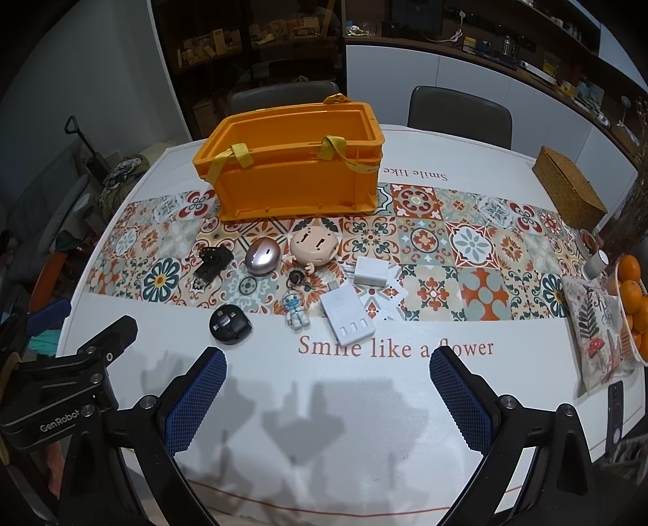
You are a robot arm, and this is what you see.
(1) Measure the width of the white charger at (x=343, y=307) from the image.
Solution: My estimate is 4.7 cm.
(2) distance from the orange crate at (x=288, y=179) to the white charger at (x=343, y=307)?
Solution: Approximately 21.2 cm.
